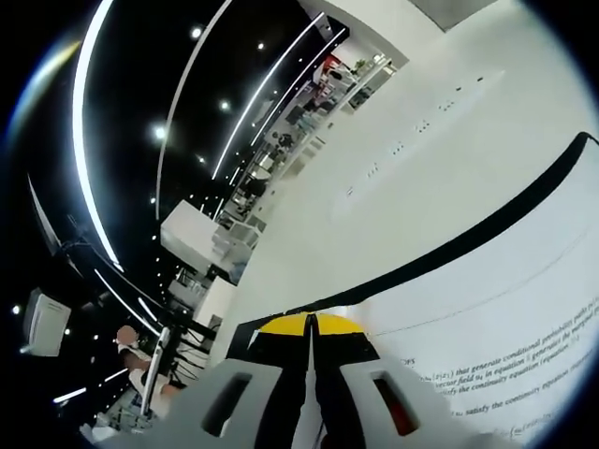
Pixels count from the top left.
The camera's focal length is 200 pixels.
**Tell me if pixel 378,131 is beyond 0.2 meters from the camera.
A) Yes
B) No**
A) Yes

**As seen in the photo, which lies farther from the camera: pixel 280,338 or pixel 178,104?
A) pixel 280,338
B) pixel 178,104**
B) pixel 178,104

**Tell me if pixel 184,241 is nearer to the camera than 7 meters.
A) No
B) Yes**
B) Yes

